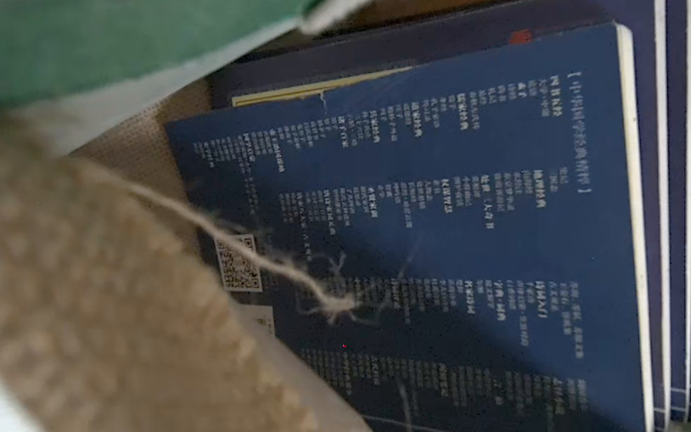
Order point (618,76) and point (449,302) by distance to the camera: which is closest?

Point (618,76).

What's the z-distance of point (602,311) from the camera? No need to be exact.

15 centimeters.

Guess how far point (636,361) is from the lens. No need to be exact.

15 centimeters.

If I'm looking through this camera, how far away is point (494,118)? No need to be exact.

15 centimeters.

